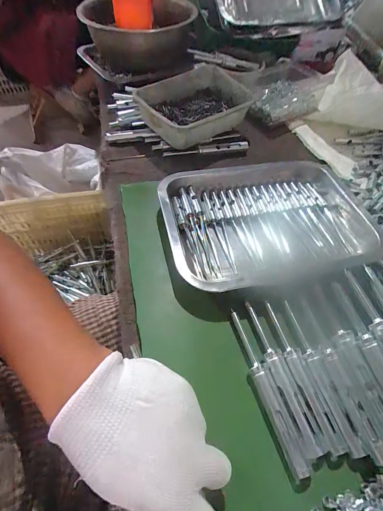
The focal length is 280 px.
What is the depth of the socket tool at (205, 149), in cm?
47.4
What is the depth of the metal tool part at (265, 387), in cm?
26.2
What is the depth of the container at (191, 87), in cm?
48.9
